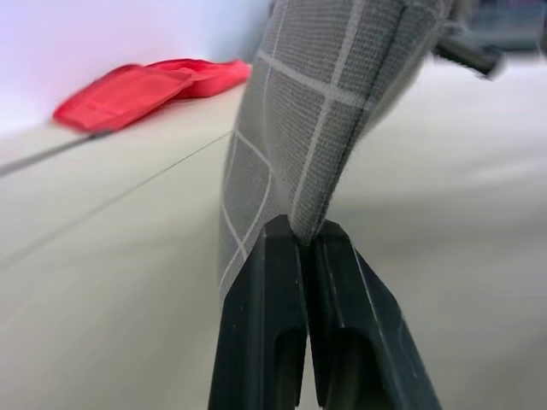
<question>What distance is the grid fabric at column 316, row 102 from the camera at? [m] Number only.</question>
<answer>0.07</answer>
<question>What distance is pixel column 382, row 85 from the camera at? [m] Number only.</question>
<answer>0.06</answer>
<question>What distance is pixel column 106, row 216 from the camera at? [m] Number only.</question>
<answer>0.28</answer>
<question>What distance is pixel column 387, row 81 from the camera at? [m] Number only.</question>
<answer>0.06</answer>
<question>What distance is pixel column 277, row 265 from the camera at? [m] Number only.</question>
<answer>0.07</answer>
